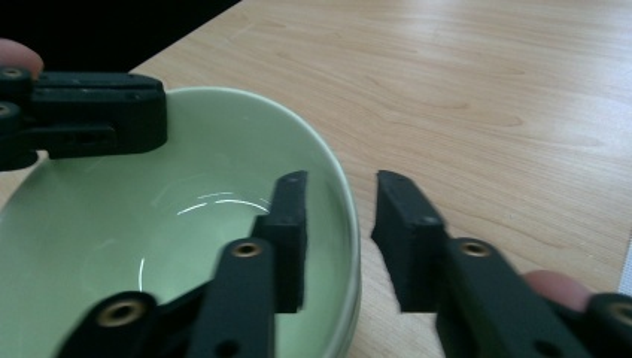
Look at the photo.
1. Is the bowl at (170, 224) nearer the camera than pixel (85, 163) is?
no
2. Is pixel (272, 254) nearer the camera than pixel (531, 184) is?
yes
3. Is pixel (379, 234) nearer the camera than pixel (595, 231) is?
yes
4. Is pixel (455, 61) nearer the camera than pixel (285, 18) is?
yes
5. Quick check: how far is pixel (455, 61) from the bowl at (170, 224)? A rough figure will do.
28 cm
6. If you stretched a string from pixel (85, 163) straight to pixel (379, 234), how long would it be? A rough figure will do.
12 cm
